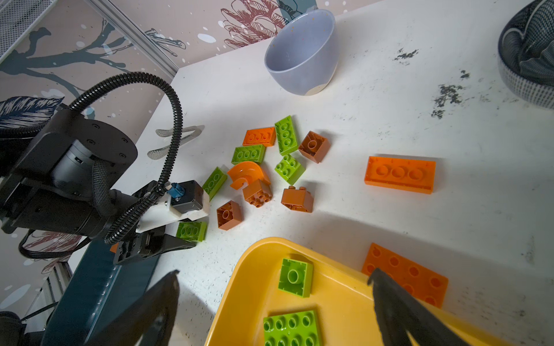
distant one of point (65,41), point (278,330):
point (65,41)
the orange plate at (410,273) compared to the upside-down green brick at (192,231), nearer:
orange plate
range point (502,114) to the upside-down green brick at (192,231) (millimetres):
429
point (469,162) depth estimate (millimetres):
197
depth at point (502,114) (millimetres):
200
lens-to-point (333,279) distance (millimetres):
212
